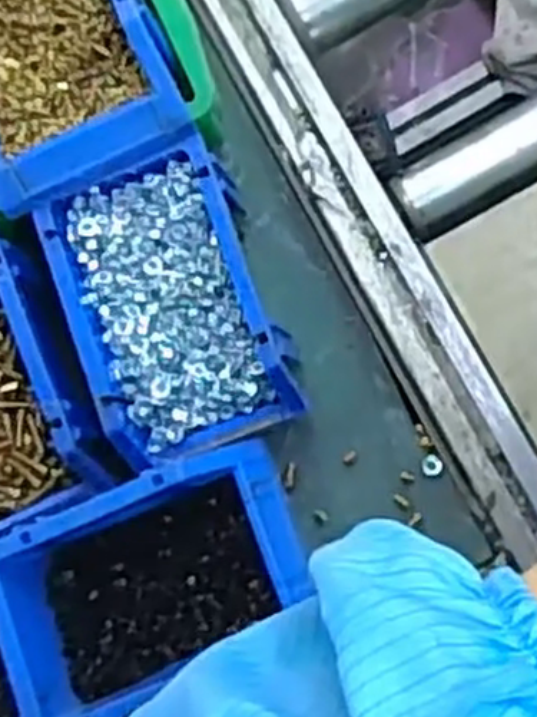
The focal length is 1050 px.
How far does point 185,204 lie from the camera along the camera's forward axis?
0.565 m

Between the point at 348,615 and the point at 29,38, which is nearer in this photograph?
the point at 348,615

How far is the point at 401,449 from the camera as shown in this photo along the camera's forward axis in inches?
23.13

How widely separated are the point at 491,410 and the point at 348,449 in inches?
3.39

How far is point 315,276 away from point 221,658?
314 millimetres

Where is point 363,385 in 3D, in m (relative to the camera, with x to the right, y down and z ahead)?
(0.054, 0.015, 0.596)

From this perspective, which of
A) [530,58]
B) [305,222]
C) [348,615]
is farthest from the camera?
[530,58]

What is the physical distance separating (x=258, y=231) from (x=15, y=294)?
5.65 inches

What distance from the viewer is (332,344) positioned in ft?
1.979

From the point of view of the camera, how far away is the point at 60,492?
59.4 cm

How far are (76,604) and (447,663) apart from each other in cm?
37.4

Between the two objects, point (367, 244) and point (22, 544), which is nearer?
point (22, 544)

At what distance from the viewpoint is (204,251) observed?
566 millimetres

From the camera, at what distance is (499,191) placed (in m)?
0.619

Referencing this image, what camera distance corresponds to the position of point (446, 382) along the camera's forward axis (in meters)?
0.606

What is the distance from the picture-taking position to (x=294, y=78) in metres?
0.637

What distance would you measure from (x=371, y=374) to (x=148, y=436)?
5.07 inches

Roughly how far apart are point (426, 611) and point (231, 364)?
31.5 centimetres

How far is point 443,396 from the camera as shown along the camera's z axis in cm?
60.6

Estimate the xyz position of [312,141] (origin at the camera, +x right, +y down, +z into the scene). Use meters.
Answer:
(0.027, -0.134, 0.639)

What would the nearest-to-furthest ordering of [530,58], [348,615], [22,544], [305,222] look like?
[348,615] < [22,544] < [305,222] < [530,58]

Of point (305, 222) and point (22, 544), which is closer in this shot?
point (22, 544)

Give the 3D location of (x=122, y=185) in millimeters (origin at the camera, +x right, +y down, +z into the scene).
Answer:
(-79, -94, 568)
